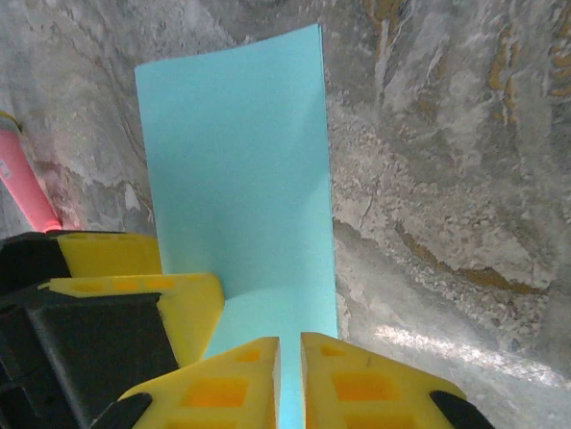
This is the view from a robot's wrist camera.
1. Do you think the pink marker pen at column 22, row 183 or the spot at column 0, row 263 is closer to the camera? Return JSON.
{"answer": "spot at column 0, row 263"}
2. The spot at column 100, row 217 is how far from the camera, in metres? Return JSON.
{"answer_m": 0.293}
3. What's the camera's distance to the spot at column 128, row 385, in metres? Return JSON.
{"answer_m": 0.123}
